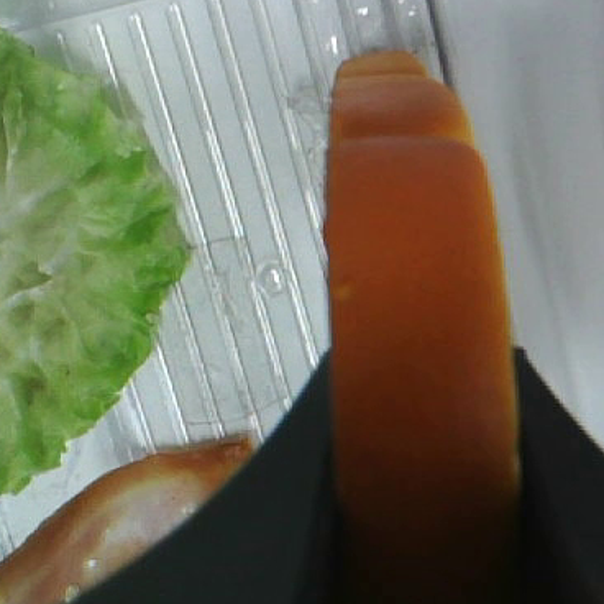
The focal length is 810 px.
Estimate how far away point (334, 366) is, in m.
0.081
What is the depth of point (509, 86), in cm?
20.5
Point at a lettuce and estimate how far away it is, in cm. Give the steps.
Position in the image: (45, 251)
Opposite edges: (42, 61), (42, 470)
Span in pixels = 470 − 61 = 409 px
Physical span ≈ 10.2 cm
Distance from the camera = focal length × physical span / span in pixels = 810 × 10.2 / 409 = 20.2 cm
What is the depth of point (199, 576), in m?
0.065
